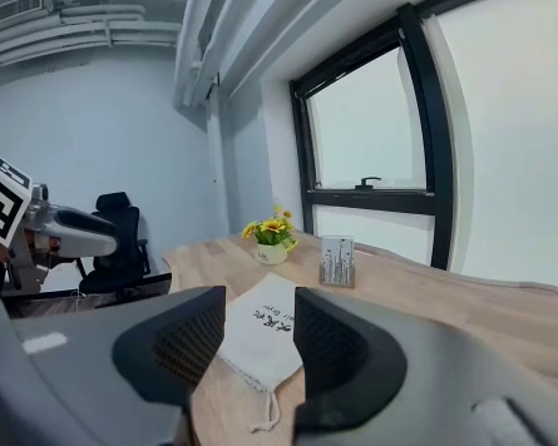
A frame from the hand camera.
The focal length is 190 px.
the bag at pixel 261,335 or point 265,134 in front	bag at pixel 261,335
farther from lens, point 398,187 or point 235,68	point 235,68
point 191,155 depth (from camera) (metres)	1.88
